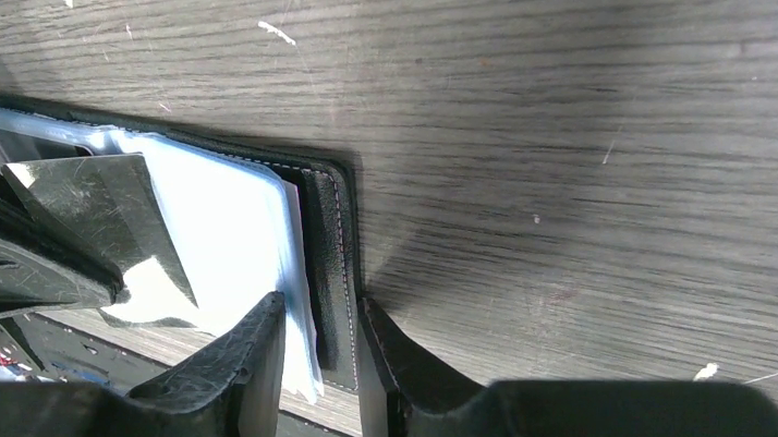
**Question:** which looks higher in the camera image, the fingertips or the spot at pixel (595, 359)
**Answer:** the fingertips

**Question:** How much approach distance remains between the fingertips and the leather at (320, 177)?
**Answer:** about 10 mm

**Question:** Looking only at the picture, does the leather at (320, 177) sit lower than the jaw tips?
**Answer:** no

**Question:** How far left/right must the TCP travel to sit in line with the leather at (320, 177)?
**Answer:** right by 1 mm

